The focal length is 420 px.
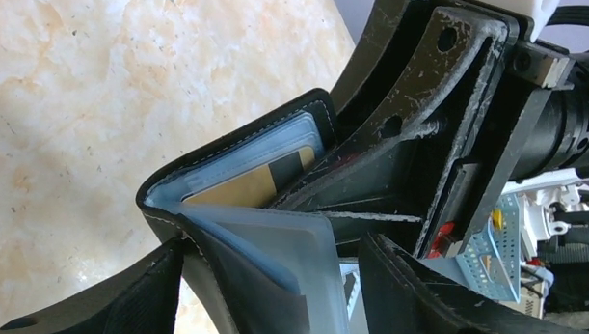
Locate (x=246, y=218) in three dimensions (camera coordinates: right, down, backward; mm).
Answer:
(-16, 17, -134)

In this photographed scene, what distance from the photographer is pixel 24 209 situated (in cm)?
23.4

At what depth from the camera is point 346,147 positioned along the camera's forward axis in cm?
15.7

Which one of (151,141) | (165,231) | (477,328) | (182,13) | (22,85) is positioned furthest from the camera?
(182,13)

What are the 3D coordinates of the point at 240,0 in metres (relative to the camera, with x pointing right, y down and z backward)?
(-0.058, -0.175, -0.448)

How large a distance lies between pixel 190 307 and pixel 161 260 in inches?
8.47

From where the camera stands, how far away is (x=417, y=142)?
6.56 inches

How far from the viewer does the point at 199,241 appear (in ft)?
0.42

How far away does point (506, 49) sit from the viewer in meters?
0.14

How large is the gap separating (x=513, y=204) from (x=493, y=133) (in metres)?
0.99

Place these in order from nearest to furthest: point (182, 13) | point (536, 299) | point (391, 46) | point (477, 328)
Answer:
point (477, 328)
point (391, 46)
point (182, 13)
point (536, 299)

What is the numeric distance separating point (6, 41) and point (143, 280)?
0.23 meters

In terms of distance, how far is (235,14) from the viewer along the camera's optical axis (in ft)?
1.43

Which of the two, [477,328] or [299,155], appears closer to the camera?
[477,328]

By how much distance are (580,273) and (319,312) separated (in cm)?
470.6

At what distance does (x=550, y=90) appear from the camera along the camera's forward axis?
0.14m

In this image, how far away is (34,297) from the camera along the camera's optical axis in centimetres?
22.7

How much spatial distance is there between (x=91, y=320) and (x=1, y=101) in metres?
0.22

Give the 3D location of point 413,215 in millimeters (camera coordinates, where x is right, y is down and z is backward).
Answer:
(47, 20, -169)

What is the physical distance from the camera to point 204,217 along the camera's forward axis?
0.445ft

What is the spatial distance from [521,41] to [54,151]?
0.835 feet

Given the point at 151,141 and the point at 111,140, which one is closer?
the point at 111,140
